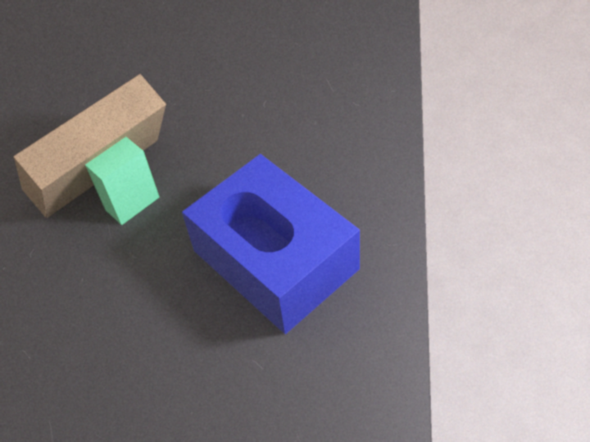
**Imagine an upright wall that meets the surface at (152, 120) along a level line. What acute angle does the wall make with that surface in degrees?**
27 degrees

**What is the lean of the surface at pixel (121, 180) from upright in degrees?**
0 degrees

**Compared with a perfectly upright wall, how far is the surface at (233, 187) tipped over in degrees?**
90 degrees

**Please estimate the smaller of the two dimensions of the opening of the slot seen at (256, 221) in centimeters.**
4.6 cm

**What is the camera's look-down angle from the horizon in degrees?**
53 degrees

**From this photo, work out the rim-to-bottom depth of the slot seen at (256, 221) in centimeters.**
4.2 cm

